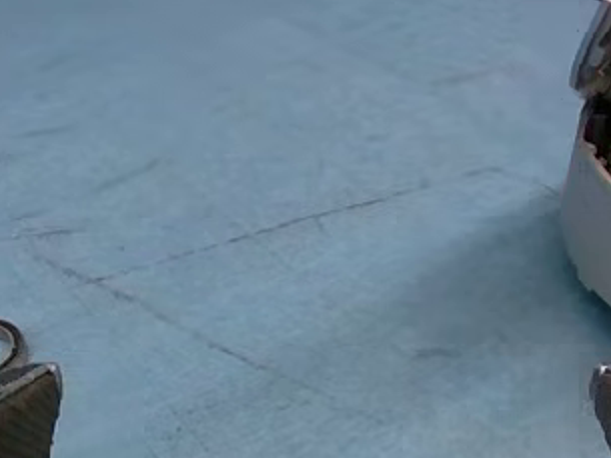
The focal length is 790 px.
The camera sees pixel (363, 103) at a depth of 27 cm.
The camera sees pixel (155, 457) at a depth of 15 cm.
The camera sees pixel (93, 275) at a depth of 19 cm.
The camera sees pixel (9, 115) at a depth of 26 cm.
